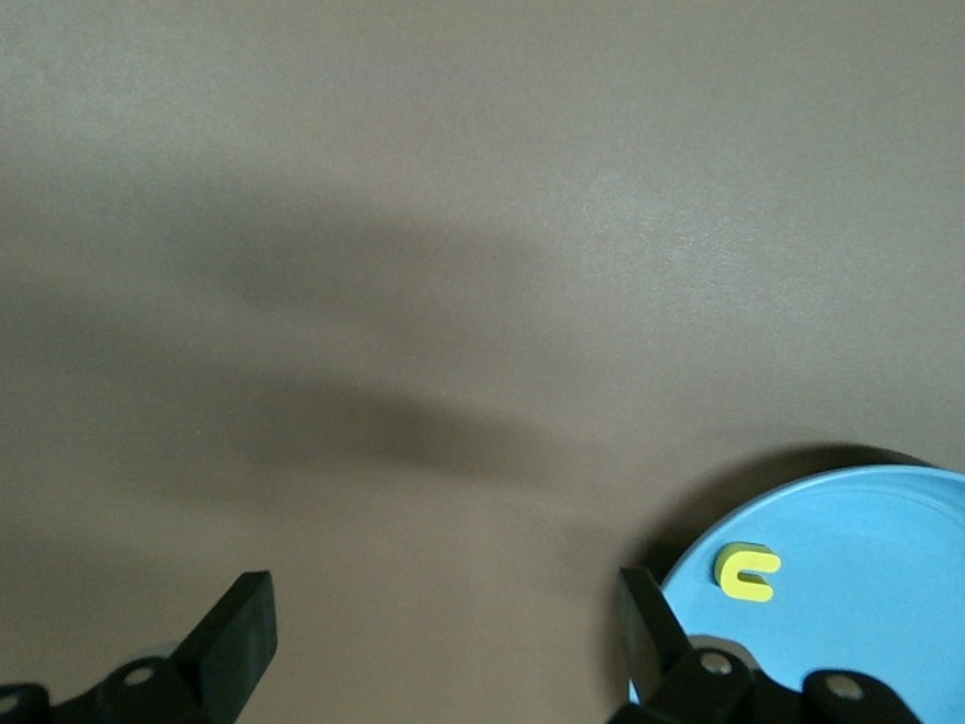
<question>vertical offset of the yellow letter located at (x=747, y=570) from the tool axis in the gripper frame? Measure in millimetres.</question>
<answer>down 42 millimetres</answer>
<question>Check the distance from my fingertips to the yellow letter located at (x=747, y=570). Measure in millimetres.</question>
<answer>160 millimetres</answer>
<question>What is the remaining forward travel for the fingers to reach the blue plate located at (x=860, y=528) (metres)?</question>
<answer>0.083 metres</answer>
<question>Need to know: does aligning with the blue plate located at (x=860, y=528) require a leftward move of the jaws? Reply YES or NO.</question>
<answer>NO</answer>
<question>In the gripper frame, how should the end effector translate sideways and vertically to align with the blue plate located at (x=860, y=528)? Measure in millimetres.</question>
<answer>right 174 millimetres and down 22 millimetres</answer>
